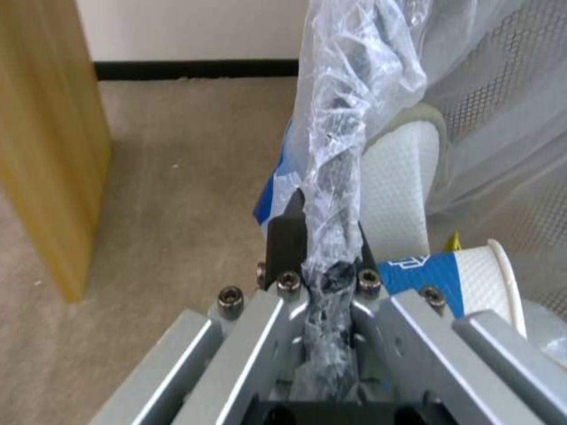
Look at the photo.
The slipper at [393, 194] and the spot at pixel [216, 35]: how much farther off is the second one? Tell me briefly.
30.0 inches.
Which of the two, the spot at pixel [133, 78] or the spot at pixel [100, 158], is further from the camera? Answer in a sentence.
The spot at pixel [133, 78] is farther.
How far from the camera would you say the spot at pixel [90, 165] is? Tell me briefly.
23.9 inches, roughly.
Is the separation between the spot at pixel [150, 77] and the camera under 60 inches?
yes
Tell me the distance between the camera and the spot at pixel [116, 216]. Tell me briefly.
Looks like 24.9 inches.
Give me the range from the camera to the spot at pixel [37, 64]. Answer in a sentence.
The camera is 16.8 inches from the spot at pixel [37, 64].
If I drew a straight line from the spot at pixel [133, 78] to the slipper at [393, 194], how long would it be? Tell me briefly.
Somewhere around 39.4 inches.
